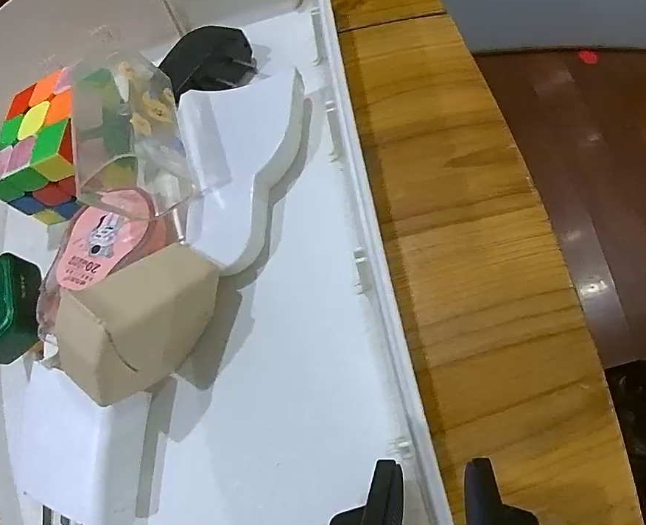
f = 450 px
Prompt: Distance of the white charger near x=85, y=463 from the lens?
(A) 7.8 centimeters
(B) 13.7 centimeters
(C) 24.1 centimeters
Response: B

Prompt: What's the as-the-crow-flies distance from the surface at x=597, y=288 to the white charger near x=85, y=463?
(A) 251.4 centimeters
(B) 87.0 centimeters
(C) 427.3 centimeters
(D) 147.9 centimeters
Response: B

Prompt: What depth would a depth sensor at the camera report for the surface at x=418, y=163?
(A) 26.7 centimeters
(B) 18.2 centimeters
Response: B

